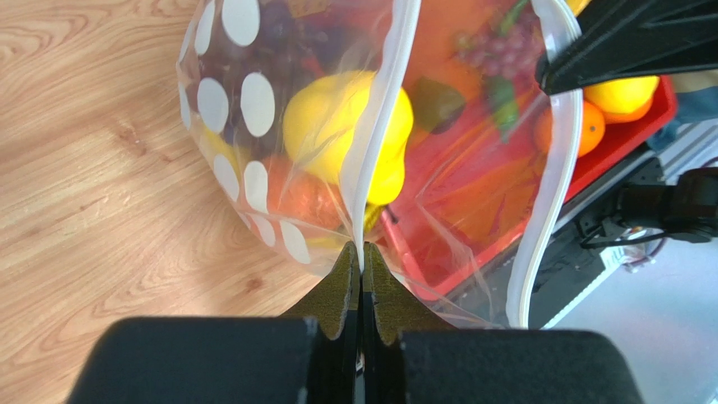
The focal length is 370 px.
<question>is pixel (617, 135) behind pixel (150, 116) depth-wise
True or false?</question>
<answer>True.</answer>
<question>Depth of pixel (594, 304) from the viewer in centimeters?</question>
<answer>54.5</answer>
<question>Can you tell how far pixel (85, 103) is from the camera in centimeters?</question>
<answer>29.8</answer>
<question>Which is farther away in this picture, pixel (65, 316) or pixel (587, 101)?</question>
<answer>pixel (587, 101)</answer>
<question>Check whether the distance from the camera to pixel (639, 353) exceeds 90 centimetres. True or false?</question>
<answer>False.</answer>
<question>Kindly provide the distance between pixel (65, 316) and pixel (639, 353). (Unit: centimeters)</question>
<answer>77.9</answer>
